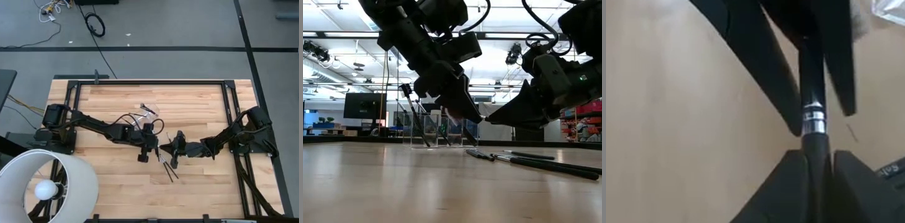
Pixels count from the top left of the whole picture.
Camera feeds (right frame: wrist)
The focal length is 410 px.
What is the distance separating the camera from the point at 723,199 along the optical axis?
18.0 centimetres

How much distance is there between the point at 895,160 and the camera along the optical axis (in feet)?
0.577

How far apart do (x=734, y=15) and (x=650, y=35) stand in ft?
0.644

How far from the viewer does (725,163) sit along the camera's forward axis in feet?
0.637

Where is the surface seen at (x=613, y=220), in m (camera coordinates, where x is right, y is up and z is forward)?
(-0.062, -0.048, 0.183)

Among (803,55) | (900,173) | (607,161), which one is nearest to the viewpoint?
(803,55)

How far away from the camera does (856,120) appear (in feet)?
0.648

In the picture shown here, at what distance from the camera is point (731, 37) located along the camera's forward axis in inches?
4.59

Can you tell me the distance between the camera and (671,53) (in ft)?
0.900

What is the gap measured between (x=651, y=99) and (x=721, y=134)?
0.189ft

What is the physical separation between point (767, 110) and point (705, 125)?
34 millimetres

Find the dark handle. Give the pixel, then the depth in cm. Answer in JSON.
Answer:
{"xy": [814, 141], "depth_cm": 10.6}

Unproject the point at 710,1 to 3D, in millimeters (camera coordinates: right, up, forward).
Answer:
(-13, 31, 115)

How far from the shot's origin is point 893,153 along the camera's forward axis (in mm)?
179

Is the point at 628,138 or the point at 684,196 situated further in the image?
the point at 628,138

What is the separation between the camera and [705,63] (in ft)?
0.844

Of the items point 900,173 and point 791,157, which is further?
point 900,173
